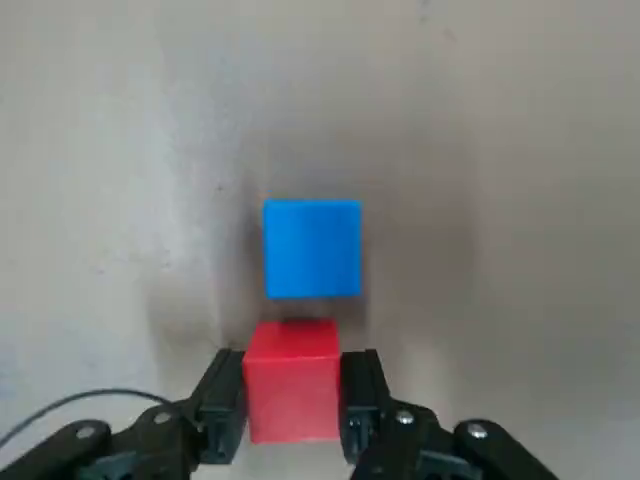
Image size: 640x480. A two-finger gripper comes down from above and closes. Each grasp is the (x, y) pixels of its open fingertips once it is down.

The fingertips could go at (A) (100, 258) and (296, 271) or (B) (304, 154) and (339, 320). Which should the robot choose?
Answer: B

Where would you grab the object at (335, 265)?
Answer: [[237, 243], [374, 241]]

